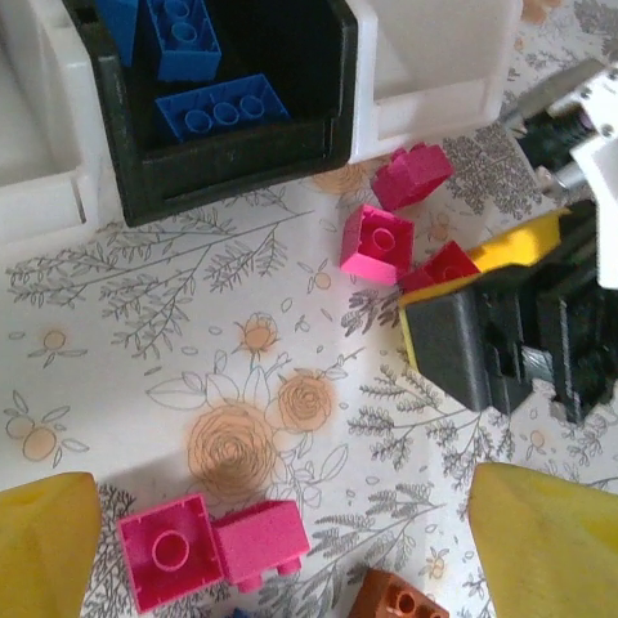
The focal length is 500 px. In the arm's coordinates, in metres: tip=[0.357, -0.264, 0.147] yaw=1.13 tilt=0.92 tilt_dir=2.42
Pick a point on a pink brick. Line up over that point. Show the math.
Pink brick: pixel (263, 537)
Spot straight below the gripper: (187, 511)
Gap right in the picture ≈ 0.026 m
Gap up in the picture ≈ -0.009 m
Picture right, in the arm's axes = (cos(yaw), sin(yaw)) = (cos(1.13), sin(1.13)) = (0.427, 0.904)
Picture up, in the arm's axes = (-sin(yaw), cos(yaw)) = (-0.904, 0.427)
Move = gap right × picture right + gap up × picture up = 0.026 × (0.427, 0.904) + (-0.009) × (-0.904, 0.427) = (0.019, 0.020) m
Target = tip + move = (0.357, -0.264) + (0.019, 0.020) = (0.376, -0.244) m
Length of the move = √(0.019² + 0.020²) = 0.028 m
Lined up before the move (within 0.02 m)? 0.028 ≥ 0.02, so no
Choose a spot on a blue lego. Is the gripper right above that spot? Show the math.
Blue lego: pixel (246, 102)
Spot straight below the gripper: (187, 511)
Gap right in the picture ≈ 0.017 m
Gap up in the picture ≈ 0.196 m
Picture right, in the arm's axes = (cos(yaw), sin(yaw)) = (cos(1.13), sin(1.13)) = (0.427, 0.904)
Picture up, in the arm's axes = (-sin(yaw), cos(yaw)) = (-0.904, 0.427)
Move = gap right × picture right + gap up × picture up = 0.017 × (0.427, 0.904) + 0.196 × (-0.904, 0.427) = (-0.170, 0.099) m
Target = tip + move = (0.357, -0.264) + (-0.170, 0.099) = (0.187, -0.165) m
Length of the move = √((-0.170)² + 0.099²) = 0.197 m
Lined up (within 0.02 m)? 0.197 ≥ 0.02, so no
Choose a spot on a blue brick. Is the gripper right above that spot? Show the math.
Blue brick: pixel (177, 28)
Spot straight below the gripper: (187, 511)
Gap right in the picture ≈ -0.022 m
Gap up in the picture ≈ 0.230 m
Picture right, in the arm's axes = (cos(yaw), sin(yaw)) = (cos(1.13), sin(1.13)) = (0.427, 0.904)
Picture up, in the arm's axes = (-sin(yaw), cos(yaw)) = (-0.904, 0.427)
Move = gap right × picture right + gap up × picture up = -0.022 × (0.427, 0.904) + 0.230 × (-0.904, 0.427) = (-0.217, 0.078) m
Target = tip + move = (0.357, -0.264) + (-0.217, 0.078) = (0.140, -0.186) m
Length of the move = √((-0.217)² + 0.078²) = 0.231 m
Lined up (within 0.02 m)? 0.231 ≥ 0.02, so no
